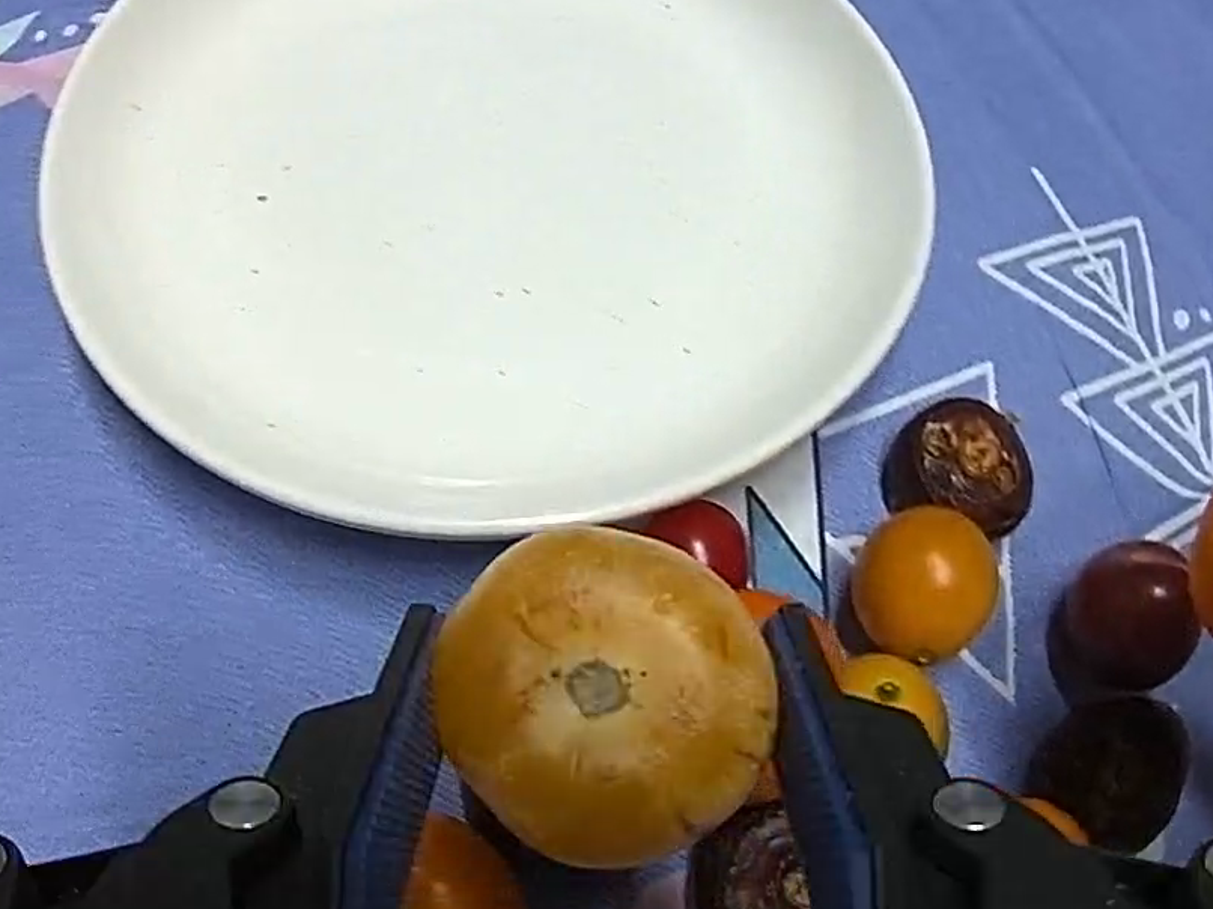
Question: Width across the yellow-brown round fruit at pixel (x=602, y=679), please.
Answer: 40 millimetres.

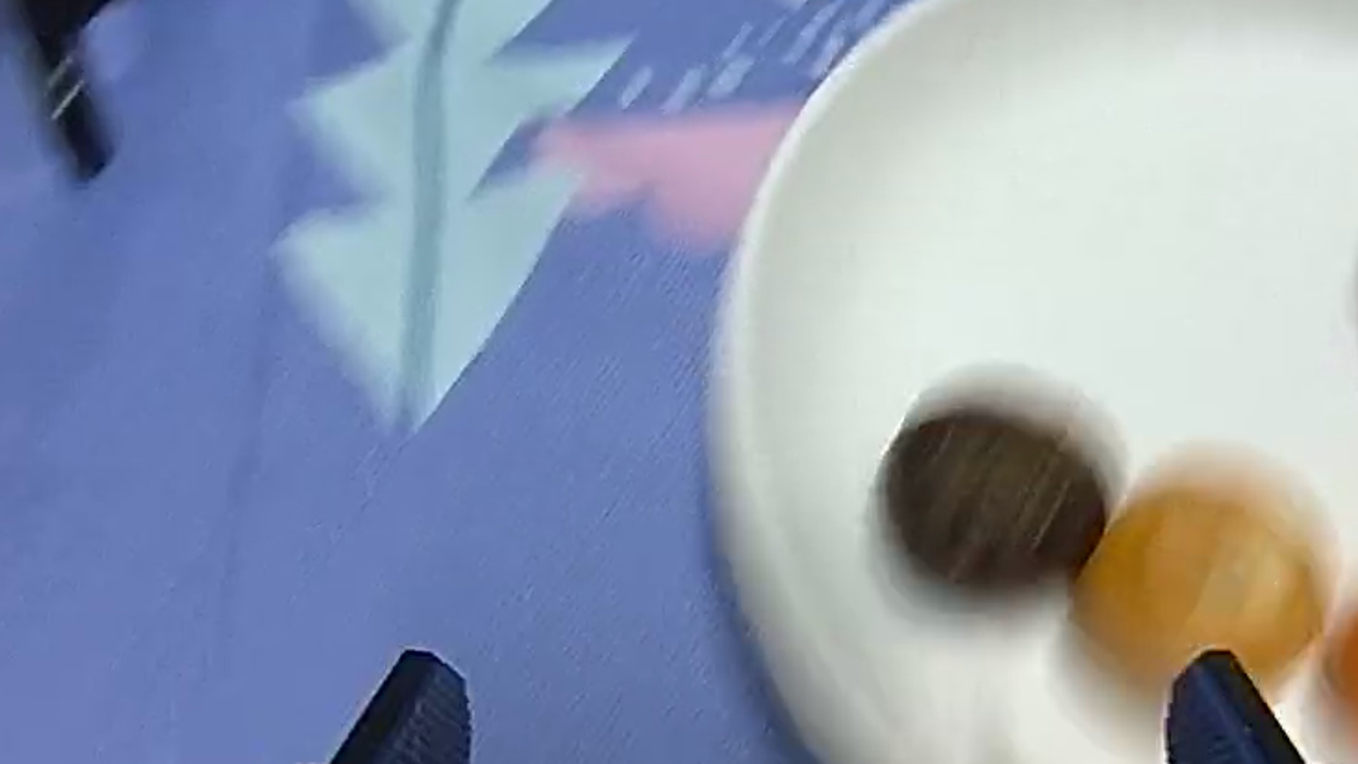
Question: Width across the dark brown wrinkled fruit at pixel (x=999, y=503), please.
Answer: 39 millimetres.

